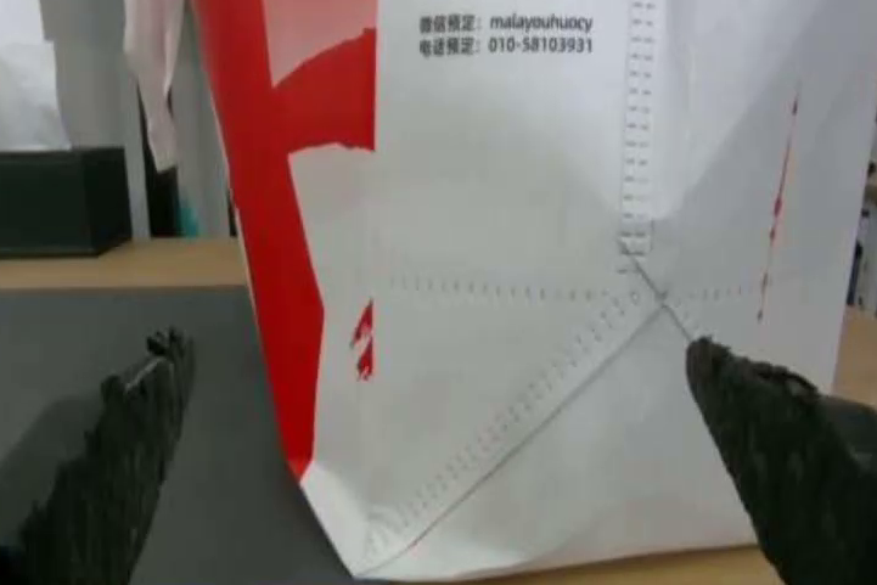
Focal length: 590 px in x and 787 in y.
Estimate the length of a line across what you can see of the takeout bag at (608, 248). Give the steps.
True span ≈ 22.0 cm
Opposite edges: (245, 248), (853, 248)
Span in pixels = 853 - 245 = 608 px
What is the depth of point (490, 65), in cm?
18.5
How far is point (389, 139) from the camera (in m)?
0.189
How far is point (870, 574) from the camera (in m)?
0.077
